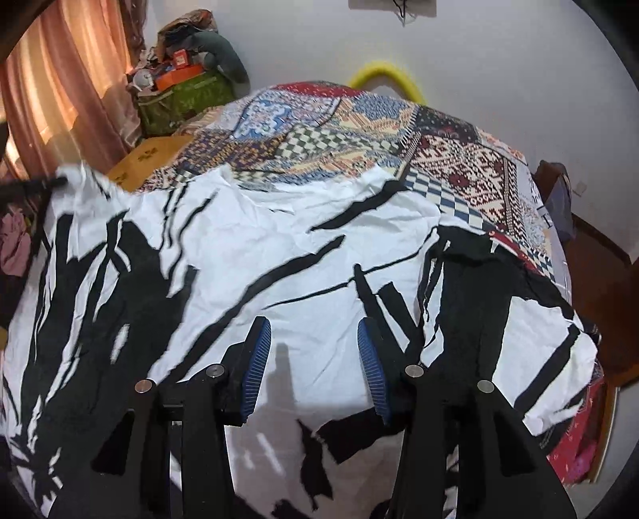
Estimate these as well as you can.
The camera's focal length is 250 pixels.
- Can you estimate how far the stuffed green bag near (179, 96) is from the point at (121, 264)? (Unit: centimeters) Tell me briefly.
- Approximately 136 cm.
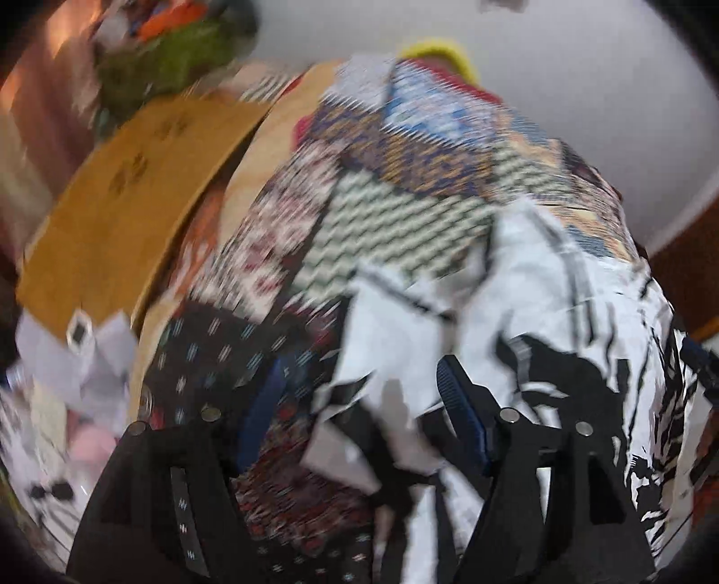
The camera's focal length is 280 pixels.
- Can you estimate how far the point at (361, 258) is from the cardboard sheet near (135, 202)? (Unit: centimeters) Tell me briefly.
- Approximately 32 cm.
